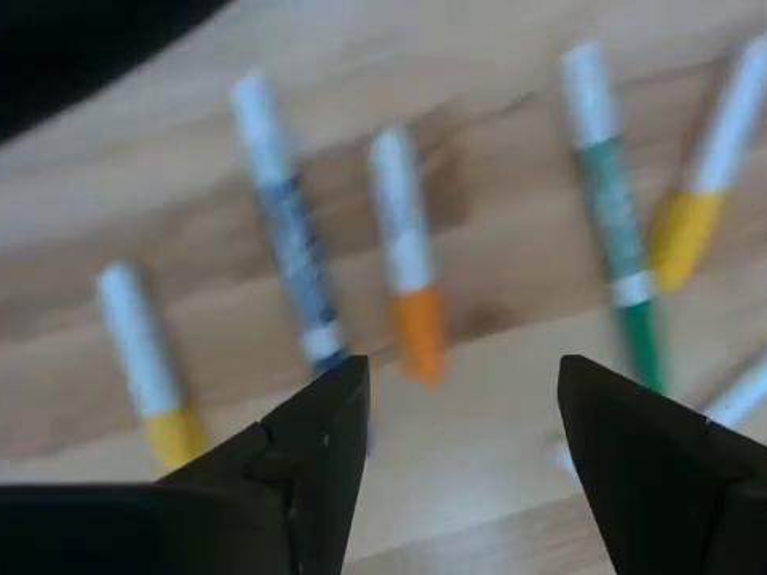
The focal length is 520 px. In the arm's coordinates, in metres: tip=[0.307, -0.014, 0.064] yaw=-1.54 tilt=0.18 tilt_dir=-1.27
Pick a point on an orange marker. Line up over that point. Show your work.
Orange marker: at (411, 264)
Spot straight below the gripper: (418, 291)
Error right in the image ≈ -0.003 m
Error up in the image ≈ 0.009 m
Image right, in the arm's axes = (cos(yaw), sin(yaw)) = (cos(-1.54), sin(-1.54)) = (0.031, -1.000)
Image up, in the arm's axes = (-sin(yaw), cos(yaw)) = (1.000, 0.031)
Move = error right × image right + error up × image up = -0.003 × (0.031, -1.000) + 0.009 × (1.000, 0.031) = (0.009, 0.003) m
Goal = tip + move = (0.307, -0.014) + (0.009, 0.003) = (0.316, -0.011) m
Length of the move = √(0.009² + 0.003²) = 0.009 m
Lined up before moving (within 0.02 m)? 0.009 < 0.02, so yes
